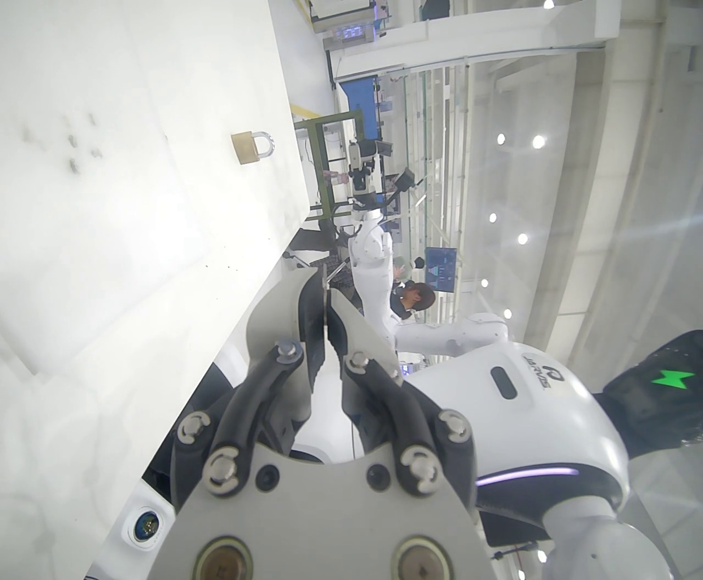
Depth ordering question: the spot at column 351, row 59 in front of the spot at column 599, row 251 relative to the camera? no
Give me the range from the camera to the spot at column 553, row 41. The spot at column 553, row 41 sits about 9.3 ft away.
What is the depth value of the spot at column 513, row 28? 10.0 ft or so.
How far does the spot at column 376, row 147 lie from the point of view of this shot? I'd say 1.9 ft.
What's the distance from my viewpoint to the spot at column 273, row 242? I'd estimate 1.8 ft.
